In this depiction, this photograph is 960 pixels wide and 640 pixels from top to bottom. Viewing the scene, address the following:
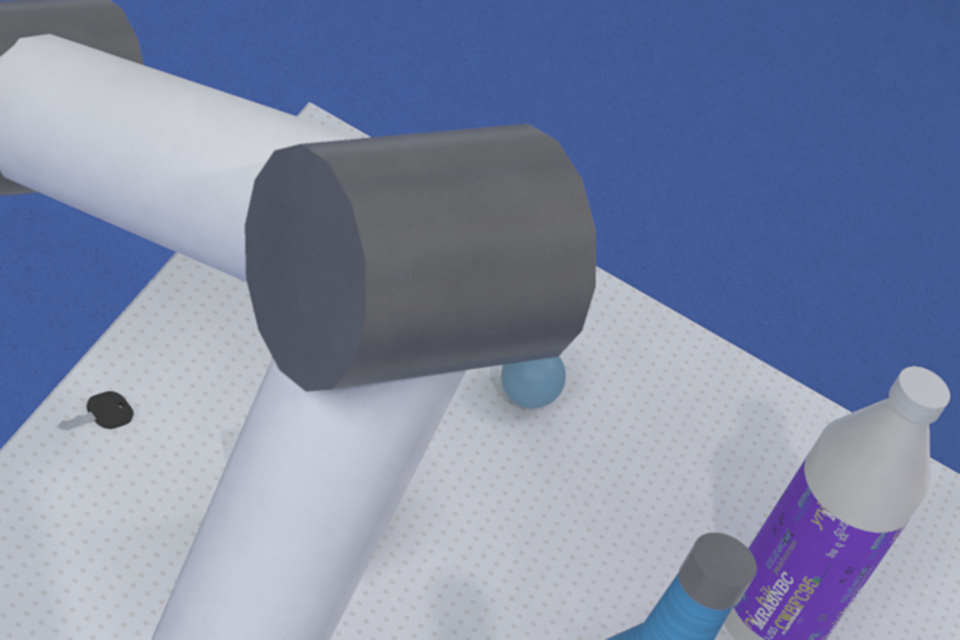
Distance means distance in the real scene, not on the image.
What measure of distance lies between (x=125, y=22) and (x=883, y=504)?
538 millimetres

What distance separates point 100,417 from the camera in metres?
1.527

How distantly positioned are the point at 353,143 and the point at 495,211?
5.3 cm

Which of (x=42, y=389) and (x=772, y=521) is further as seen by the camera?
(x=42, y=389)

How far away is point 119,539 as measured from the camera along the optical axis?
1474 mm

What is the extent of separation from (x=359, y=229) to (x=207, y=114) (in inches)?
6.19

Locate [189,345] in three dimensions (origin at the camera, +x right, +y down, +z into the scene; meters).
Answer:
(-0.171, 0.015, 1.594)

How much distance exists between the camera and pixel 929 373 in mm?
1471

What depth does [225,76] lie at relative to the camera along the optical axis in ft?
10.171

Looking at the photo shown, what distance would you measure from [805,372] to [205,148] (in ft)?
7.045

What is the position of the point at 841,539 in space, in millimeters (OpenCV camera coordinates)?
(201, 122, 1500)

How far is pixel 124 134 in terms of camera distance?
103.4cm

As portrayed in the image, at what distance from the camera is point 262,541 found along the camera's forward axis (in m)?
0.996

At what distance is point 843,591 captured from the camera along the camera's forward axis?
1533mm

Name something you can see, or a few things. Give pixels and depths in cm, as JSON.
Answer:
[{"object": "bottle", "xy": [841, 514], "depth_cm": 149.0}]

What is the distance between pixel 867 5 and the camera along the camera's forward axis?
3.655 metres

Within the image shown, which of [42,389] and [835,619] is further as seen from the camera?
[42,389]

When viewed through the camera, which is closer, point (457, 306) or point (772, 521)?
point (457, 306)
